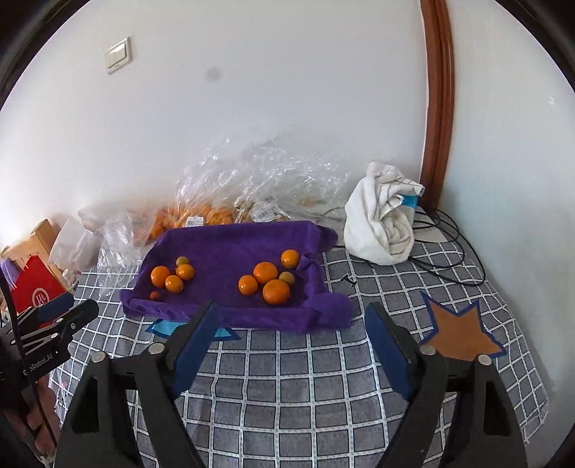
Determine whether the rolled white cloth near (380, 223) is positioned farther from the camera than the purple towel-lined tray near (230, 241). no
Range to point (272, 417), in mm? 207 millimetres
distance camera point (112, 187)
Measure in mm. 507 millimetres
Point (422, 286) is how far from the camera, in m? 0.330 metres
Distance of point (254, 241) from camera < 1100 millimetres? yes
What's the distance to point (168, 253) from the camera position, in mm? 434 millimetres
